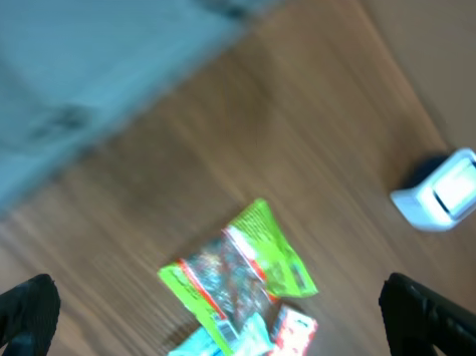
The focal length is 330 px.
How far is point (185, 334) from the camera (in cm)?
42.9
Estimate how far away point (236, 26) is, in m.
0.45
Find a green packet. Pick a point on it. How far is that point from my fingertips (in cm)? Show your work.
Where the fingertips would meet: at (218, 291), depth ~ 9.5 cm
Green packet: at (246, 271), depth ~ 42.1 cm
Ahead = object depth - fingertip depth = 42.1 - 9.5 = 32.6 cm
Right of the fingertips ~ 3.3 cm
Down from the fingertips ~ 8.9 cm
Straight-line distance = sqrt(ahead**2 + right**2 + down**2) = sqrt(32.6**2 + 3.3**2 + 8.9**2) = 34.0 cm
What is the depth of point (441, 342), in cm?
7.1
